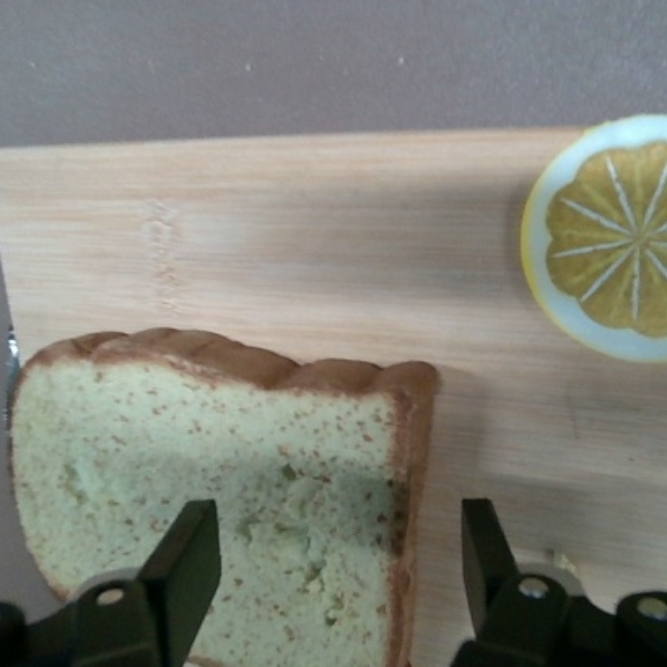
Move the end effector until it points at the slice at pixel (140, 423) — how far in each direction, sideways and vertical? Answer in metres. Answer in JSON. Use signs: + is left and down. Answer: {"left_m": 0.064, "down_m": -0.016}
Move the end effector until it points at the cutting board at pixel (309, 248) — how far in each direction, sideways and vertical? Answer in metres. Answer in JSON. Count left and down as positive. Answer: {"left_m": 0.009, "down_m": -0.071}
How deep is the slice at pixel (140, 423) relative to the fingertips, in the gripper's pointing direction? Answer in metres. Answer in JSON. Answer: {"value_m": 0.035}
